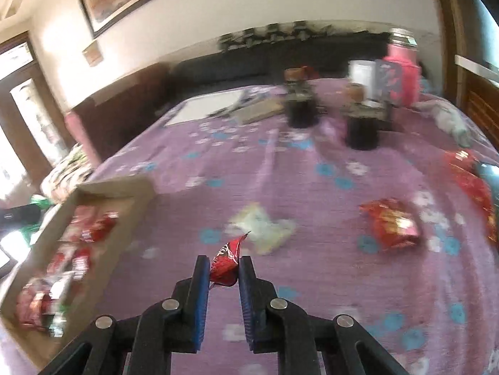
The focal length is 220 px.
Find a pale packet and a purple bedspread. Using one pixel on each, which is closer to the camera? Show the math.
Pale packet: pixel (259, 227), depth ≈ 22.3 cm
Purple bedspread: pixel (287, 180), depth ≈ 26.7 cm
Depths: 22.3 < 26.7
Closer to the camera: pale packet
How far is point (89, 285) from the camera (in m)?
0.191
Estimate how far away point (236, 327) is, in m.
0.160
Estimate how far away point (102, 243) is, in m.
0.278
